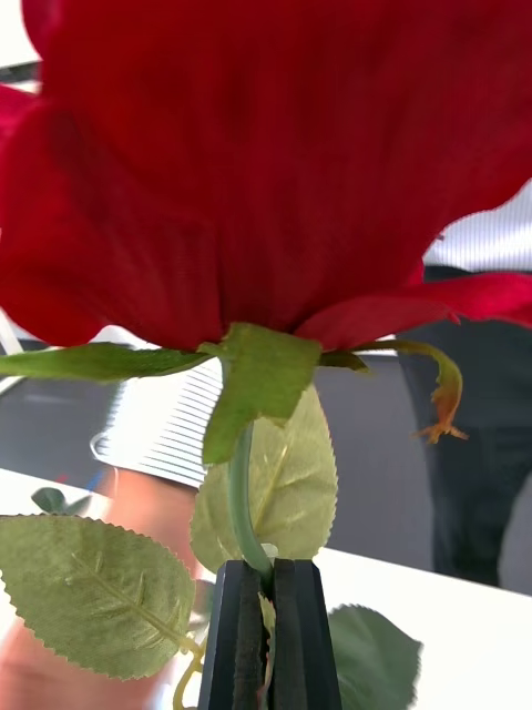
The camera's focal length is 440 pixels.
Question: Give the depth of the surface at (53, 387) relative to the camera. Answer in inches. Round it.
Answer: 95

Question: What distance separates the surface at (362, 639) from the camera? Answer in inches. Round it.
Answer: 14

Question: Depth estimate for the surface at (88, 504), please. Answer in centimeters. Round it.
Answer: 59

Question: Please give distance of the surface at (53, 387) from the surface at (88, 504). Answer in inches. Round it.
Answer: 80

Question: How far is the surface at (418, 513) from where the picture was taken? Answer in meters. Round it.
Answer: 1.33

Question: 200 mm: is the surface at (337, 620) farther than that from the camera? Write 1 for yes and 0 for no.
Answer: 1

